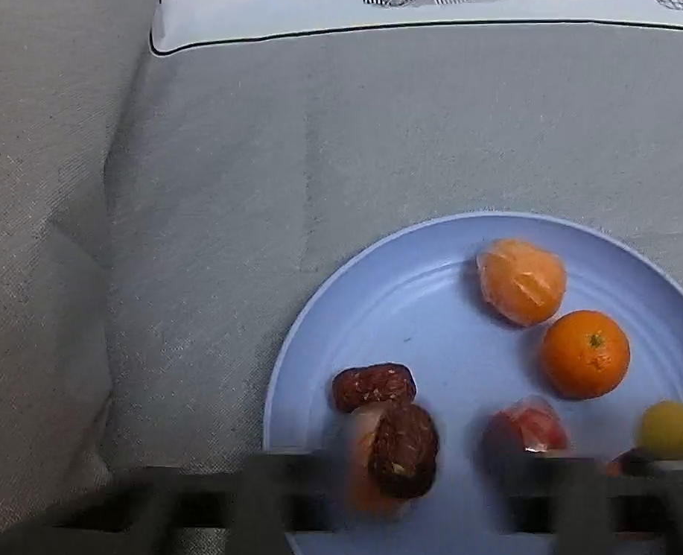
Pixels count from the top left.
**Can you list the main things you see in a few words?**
Blue plate, orange fruits, wrinkled dates, wrapped red item, grey cloth

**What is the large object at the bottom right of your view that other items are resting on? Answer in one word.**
Plate

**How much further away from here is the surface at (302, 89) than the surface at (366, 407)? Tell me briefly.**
Close to 14 cm.

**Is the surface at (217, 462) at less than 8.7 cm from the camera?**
no

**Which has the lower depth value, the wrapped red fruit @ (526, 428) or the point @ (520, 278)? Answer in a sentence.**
The closer one is the wrapped red fruit.

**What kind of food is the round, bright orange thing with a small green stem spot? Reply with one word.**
Mandarin

